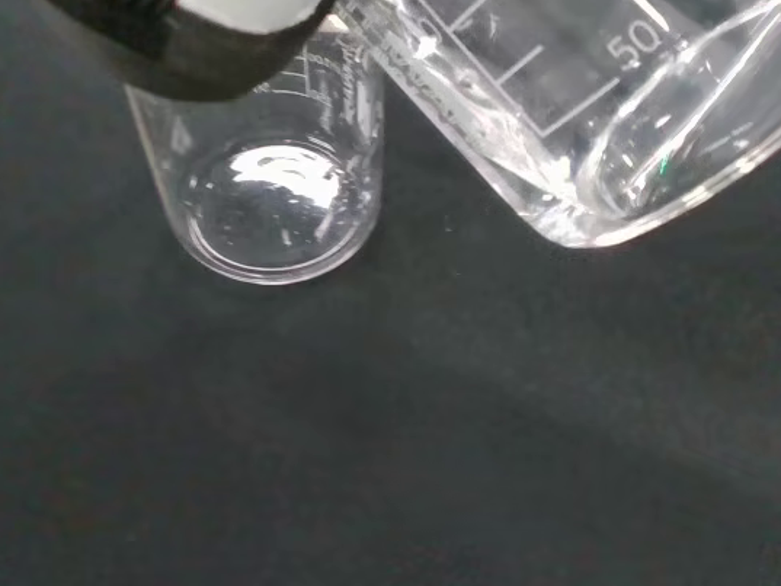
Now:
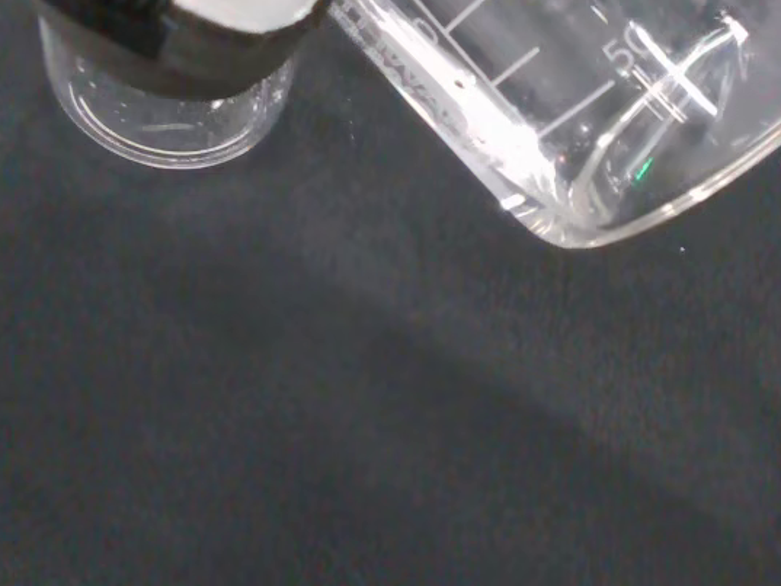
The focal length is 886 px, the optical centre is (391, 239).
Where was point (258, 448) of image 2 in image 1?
[391, 536]
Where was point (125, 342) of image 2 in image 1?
[254, 446]
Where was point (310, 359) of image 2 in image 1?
[433, 443]
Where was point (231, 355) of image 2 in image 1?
[355, 447]
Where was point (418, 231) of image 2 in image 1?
[525, 306]
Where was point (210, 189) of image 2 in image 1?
[319, 296]
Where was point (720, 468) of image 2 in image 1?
out of view
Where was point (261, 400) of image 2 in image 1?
[389, 488]
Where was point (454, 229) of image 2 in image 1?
[562, 298]
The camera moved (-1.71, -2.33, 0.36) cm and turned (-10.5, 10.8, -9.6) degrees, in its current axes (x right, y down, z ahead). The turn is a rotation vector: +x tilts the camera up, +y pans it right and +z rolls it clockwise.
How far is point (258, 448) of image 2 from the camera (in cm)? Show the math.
In image 1: (391, 536)
Lens distortion: small
Corrected for the turn = (391, 536) rotated by (10.5, -10.8, 9.6) degrees = (190, 351)
Disparity in y = 351 - 448 = -97 px
Pixels from centre = 351 - 239 = 112 px
Depth = (focal length * move down - pixels from centre * move ahead) / disparity = (886 * (-2.33) - 112 * 0.36) / (-97) = (-2064.38 - 40.32) / (-97) = -2104.7 / (-97) = 21.7 cm
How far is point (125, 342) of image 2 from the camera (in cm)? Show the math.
In image 1: (254, 446)
Lens distortion: small
Corrected for the turn = (254, 446) rotated by (10.5, -10.8, 9.6) degrees = (61, 246)
Disparity in y = 246 - 342 = -96 px
Pixels from centre = 246 - 239 = 7 px
Depth = (focal length * move down - pixels from centre * move ahead) / disparity = (886 * (-2.33) - 7 * 0.36) / (-96) = (-2064.38 - 2.52) / (-96) = -2066.9 / (-96) = 21.5 cm
